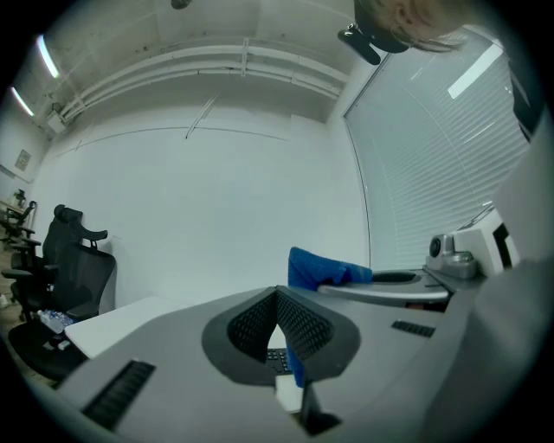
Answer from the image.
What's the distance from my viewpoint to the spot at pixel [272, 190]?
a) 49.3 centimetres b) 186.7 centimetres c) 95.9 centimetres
c
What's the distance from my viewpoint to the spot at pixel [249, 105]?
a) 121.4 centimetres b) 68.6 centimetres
a
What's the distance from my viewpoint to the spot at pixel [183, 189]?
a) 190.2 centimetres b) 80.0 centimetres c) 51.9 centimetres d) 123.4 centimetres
b
